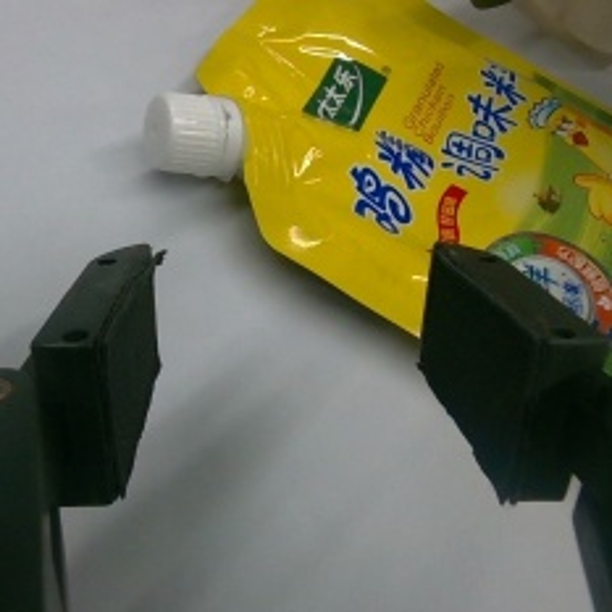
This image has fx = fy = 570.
<question>Quick check: width of the white cap at <195, 124>? Roughly is fine. Use a full sentence.</question>
<answer>A gripper closing on the white cap at <195, 124> needs an opening of about 1 inch.</answer>
